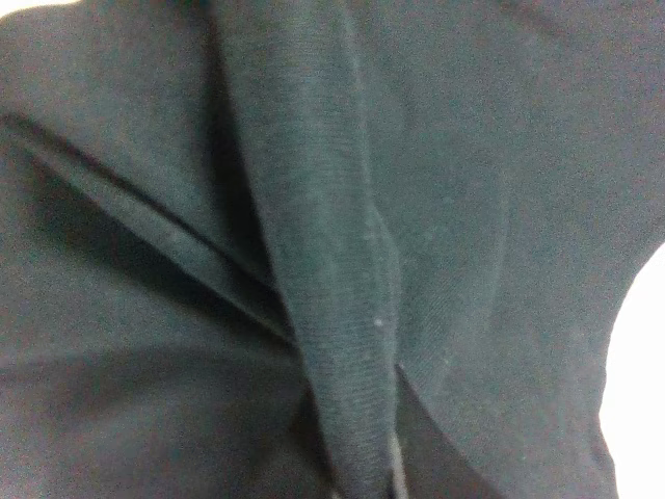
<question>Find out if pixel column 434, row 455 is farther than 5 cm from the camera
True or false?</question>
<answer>true</answer>
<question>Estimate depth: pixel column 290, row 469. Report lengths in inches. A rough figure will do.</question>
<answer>3 in</answer>
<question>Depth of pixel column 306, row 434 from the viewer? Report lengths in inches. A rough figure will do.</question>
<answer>4 in</answer>
